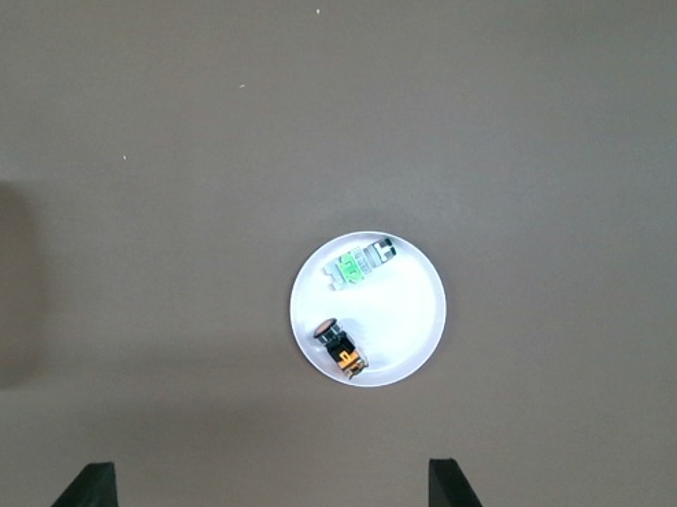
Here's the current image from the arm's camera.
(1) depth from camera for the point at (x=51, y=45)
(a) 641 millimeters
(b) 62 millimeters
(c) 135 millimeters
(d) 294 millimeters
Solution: (a)
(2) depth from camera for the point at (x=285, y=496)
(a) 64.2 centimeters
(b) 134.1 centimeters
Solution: (a)
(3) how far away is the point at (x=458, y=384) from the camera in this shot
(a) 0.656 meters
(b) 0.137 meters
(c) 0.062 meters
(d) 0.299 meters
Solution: (a)
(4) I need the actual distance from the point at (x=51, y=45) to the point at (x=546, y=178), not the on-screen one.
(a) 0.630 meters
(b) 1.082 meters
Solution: (a)
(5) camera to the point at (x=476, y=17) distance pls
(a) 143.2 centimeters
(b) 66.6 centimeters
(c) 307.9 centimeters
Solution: (b)
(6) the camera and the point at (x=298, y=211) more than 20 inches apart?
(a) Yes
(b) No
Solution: (a)
